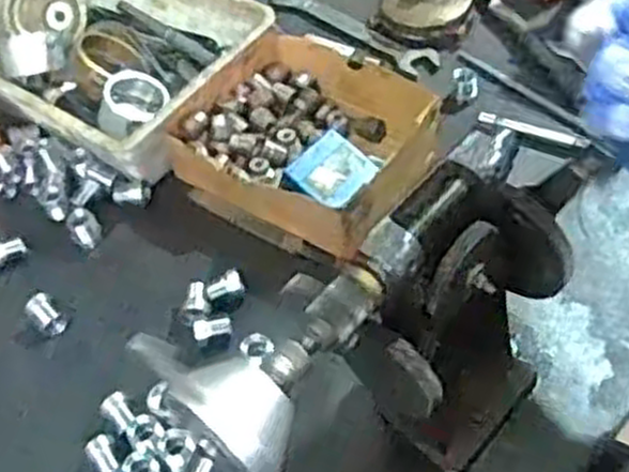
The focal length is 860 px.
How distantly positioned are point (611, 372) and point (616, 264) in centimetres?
8.4

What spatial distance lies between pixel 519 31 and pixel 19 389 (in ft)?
1.511

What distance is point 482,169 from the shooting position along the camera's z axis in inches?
15.39

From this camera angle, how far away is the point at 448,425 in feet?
1.580

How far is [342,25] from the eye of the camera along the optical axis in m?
0.731

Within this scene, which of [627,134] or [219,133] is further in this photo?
[219,133]

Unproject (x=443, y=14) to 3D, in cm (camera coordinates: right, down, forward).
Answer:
(10.6, -18.1, 69.3)

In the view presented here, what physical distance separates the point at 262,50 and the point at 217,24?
0.048 meters

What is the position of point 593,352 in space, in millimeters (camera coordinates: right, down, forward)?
(167, 70, 520)

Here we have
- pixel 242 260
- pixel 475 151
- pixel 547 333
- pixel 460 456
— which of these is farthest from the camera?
pixel 242 260

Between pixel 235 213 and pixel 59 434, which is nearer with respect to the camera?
pixel 59 434

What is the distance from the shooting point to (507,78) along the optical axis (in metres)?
0.670

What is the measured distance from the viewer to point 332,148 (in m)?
0.595

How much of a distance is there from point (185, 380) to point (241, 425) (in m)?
0.027

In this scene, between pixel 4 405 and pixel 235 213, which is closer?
pixel 4 405

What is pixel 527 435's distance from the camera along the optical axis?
49.1cm

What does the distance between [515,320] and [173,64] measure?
345mm

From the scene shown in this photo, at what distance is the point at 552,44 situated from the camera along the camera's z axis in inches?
26.06

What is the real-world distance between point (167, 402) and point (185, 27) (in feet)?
1.126

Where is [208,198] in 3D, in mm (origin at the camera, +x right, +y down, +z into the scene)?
(-78, -28, 627)

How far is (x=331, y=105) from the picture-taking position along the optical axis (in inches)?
25.47

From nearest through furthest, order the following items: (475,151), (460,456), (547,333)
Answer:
1. (475,151)
2. (460,456)
3. (547,333)

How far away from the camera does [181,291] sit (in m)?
0.583
